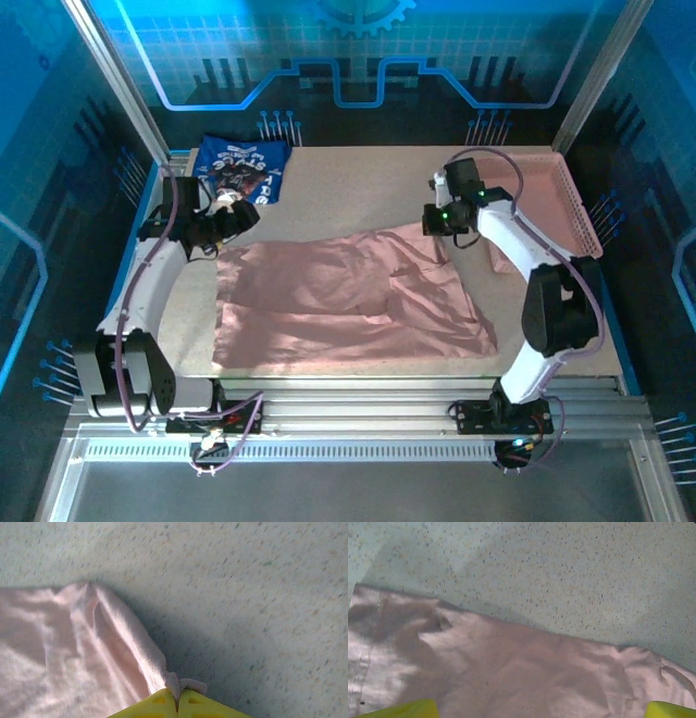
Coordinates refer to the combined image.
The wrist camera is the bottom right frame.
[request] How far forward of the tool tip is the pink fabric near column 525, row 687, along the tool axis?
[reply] 6.0 inches
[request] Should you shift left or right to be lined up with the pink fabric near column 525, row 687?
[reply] left
